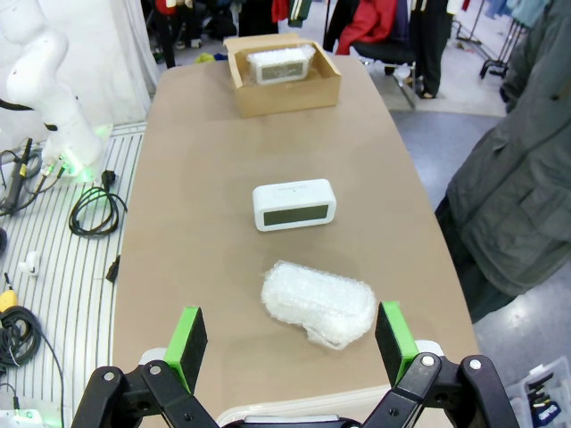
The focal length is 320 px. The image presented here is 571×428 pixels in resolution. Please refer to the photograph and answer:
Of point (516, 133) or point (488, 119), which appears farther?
point (488, 119)

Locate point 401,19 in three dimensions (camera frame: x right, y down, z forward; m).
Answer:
(0.852, -1.487, 1.979)

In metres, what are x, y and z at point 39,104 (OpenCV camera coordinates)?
(-0.584, -0.274, 0.579)

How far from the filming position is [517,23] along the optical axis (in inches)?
92.72

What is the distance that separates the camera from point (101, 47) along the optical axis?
4.729 ft

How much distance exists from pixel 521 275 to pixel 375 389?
45.9cm

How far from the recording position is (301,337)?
0.469 metres

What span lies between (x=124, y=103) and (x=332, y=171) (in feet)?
5.712

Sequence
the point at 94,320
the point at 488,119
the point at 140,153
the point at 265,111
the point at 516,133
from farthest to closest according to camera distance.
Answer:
1. the point at 488,119
2. the point at 265,111
3. the point at 140,153
4. the point at 94,320
5. the point at 516,133

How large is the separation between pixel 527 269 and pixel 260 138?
64.8 cm

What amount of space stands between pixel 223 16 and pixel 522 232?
296.0 cm

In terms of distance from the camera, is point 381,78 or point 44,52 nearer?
point 44,52

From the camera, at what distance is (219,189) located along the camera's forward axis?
24.32 inches

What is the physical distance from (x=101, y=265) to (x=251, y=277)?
0.396 meters

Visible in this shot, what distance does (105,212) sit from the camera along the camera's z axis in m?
0.740

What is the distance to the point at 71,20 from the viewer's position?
4.038 ft

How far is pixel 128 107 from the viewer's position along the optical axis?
1.848m

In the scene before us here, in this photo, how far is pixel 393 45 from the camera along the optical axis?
1971mm

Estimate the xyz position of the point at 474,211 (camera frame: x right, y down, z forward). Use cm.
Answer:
(41.1, -1.9, 62.9)

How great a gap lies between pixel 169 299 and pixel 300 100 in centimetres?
51.8

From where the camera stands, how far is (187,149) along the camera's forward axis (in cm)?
67.7

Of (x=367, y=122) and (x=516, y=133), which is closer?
(x=516, y=133)

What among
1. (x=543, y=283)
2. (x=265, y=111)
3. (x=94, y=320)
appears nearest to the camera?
(x=94, y=320)
